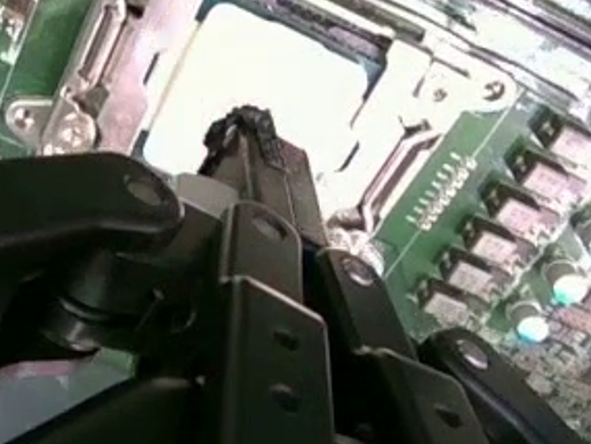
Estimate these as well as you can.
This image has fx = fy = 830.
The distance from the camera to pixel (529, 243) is 8.6 in.
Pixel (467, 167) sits 8.1 in from the camera.
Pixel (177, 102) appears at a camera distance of 7.3 in.
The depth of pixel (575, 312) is 9.1 in.
